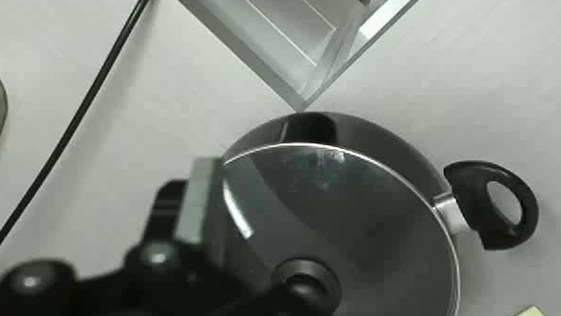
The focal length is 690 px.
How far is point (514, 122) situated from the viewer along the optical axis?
62.7cm

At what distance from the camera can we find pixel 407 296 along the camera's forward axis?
57.7 cm

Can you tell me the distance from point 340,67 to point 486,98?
5.53 inches

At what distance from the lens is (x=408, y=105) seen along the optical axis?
25.31 inches

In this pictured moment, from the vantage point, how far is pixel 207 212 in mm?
132

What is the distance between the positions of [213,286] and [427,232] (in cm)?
46.3

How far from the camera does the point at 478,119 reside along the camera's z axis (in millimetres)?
633

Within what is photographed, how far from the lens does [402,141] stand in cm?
61.3

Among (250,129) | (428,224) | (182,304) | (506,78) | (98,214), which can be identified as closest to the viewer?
(182,304)

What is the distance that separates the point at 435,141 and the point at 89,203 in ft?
1.24

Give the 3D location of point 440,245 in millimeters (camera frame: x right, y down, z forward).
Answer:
(128, 69, 556)

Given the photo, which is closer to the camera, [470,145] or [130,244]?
[470,145]

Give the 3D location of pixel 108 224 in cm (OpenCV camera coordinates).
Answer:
(-18.9, 7.2, 76.4)

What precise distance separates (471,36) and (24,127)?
0.47 metres

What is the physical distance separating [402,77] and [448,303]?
20.3 cm

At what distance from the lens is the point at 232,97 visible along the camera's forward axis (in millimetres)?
662

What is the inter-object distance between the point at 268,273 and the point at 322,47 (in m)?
0.37

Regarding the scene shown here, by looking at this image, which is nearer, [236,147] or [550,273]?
[236,147]

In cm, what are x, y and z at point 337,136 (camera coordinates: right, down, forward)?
(4.6, -1.8, 55.8)

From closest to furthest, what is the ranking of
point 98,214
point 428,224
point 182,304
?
1. point 182,304
2. point 428,224
3. point 98,214

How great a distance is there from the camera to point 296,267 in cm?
56.1

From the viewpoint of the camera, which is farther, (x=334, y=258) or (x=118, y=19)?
(x=118, y=19)

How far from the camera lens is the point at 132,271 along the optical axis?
114 mm
